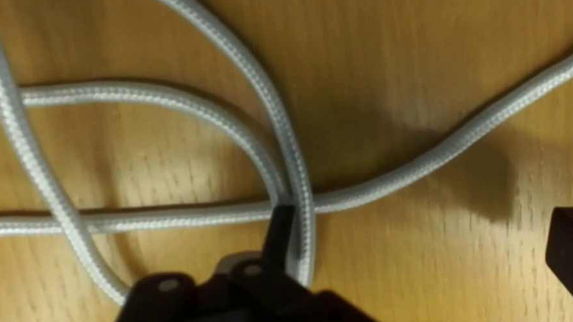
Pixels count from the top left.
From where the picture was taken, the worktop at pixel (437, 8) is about 155 millimeters away.
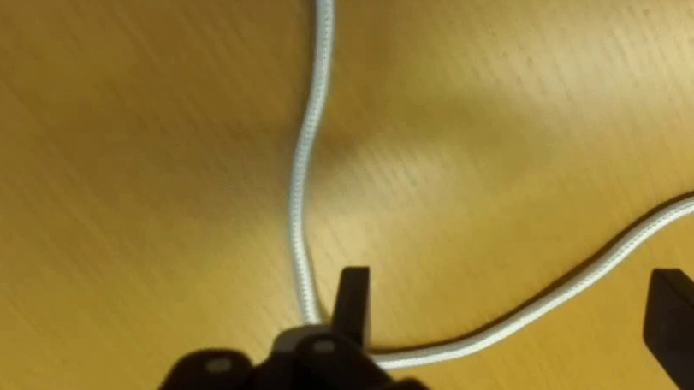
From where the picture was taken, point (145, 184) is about 237 millimeters away.
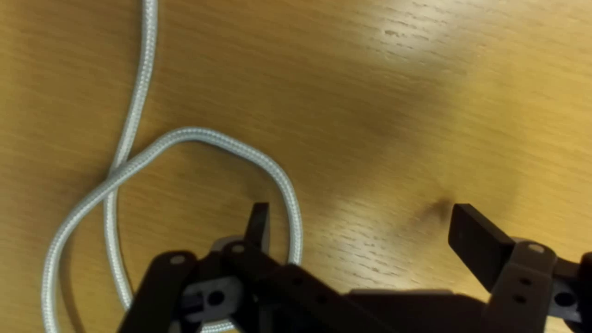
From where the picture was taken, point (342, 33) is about 153 millimeters away.
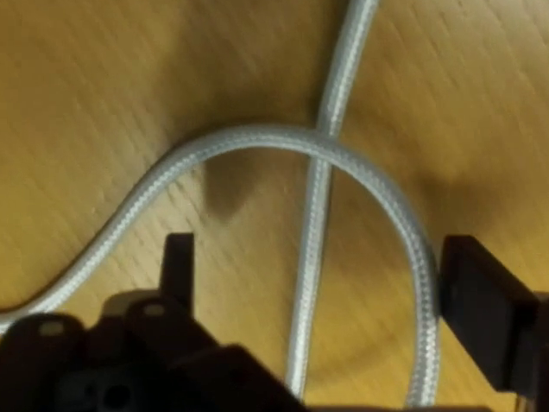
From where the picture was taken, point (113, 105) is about 176 millimeters away.
